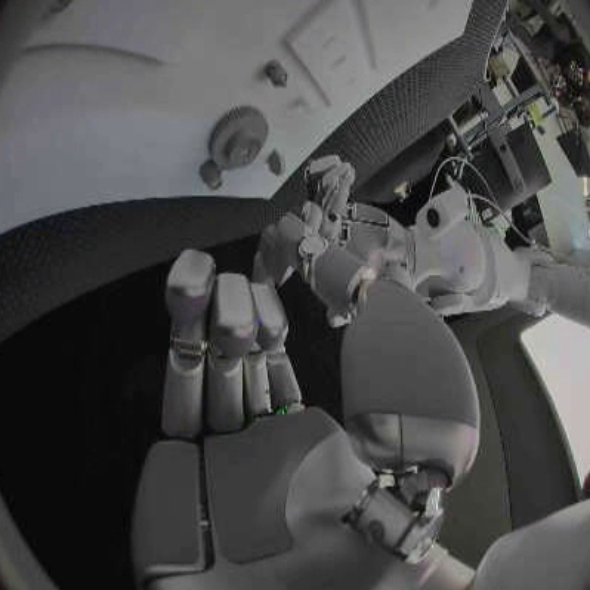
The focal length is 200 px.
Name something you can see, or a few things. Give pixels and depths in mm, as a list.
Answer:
- gear (237, 138): 152 mm

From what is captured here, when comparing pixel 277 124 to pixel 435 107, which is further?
pixel 435 107

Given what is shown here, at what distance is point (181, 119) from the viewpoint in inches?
4.52

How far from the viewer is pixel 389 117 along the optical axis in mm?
286

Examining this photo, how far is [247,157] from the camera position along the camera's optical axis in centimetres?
17.5

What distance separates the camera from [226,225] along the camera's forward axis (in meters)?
0.329

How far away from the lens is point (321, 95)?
0.569 ft

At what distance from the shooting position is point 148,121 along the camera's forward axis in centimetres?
9.8

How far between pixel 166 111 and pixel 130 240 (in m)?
0.141

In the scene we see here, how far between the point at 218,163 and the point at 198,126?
3.9 centimetres

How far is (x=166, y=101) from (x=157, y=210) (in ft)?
0.376

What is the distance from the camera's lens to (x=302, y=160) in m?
0.285

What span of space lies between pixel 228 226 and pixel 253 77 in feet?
0.781

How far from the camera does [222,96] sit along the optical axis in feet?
0.397

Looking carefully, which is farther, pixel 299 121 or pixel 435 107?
pixel 435 107

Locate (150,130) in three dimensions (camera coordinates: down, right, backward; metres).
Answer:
(-0.095, -0.106, -0.104)

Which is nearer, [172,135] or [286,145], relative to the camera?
[172,135]

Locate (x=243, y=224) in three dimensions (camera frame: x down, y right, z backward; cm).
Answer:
(-10.9, -10.0, -36.9)
